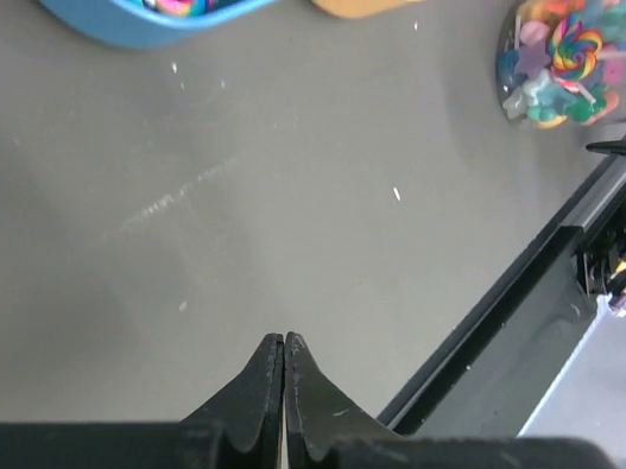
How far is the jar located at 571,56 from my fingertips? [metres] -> Around 0.260m.
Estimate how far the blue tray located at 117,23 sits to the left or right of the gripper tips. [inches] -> 1.9in left.
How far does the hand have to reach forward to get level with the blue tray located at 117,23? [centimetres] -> Around 5.8cm.
